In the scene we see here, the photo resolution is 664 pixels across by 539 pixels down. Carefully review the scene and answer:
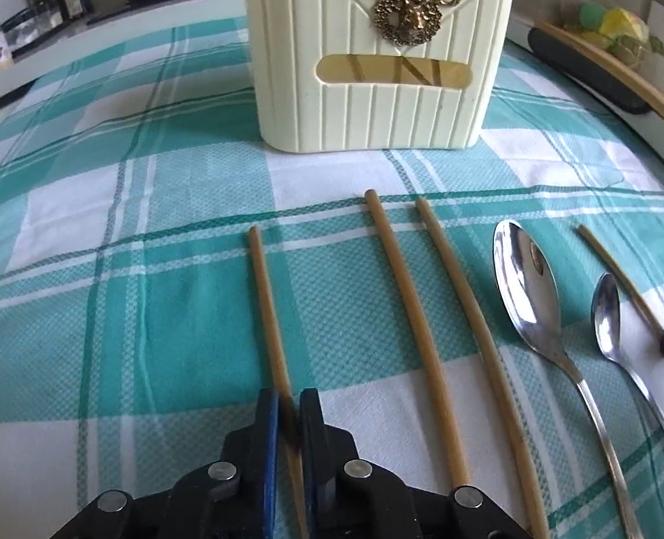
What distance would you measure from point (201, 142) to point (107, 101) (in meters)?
0.18

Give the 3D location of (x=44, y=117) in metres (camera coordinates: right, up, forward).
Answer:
(-0.327, 0.195, 0.292)

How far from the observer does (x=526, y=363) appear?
0.14 metres

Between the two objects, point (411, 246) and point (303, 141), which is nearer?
point (411, 246)

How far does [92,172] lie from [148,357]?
6.55 inches

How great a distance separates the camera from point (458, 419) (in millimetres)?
122

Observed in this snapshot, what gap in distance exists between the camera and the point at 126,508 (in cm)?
5.4

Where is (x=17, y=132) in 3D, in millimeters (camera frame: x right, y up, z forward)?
(-363, 183, 280)

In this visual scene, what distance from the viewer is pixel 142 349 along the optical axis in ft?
0.43

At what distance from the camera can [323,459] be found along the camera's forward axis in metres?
0.08

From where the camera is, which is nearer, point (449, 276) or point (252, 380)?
point (252, 380)

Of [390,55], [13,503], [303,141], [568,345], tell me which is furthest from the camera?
[303,141]

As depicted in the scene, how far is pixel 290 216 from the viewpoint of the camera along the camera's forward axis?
0.18 m

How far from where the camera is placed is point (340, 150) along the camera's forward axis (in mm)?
222

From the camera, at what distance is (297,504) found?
0.331 feet

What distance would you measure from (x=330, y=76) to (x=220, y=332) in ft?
0.49

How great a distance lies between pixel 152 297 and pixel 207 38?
444 mm

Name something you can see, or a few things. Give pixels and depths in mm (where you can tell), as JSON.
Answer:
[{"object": "cream utensil holder", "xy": [375, 54], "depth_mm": 173}, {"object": "large spoon", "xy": [527, 285], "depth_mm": 143}, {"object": "small spoon", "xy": [607, 313]}]
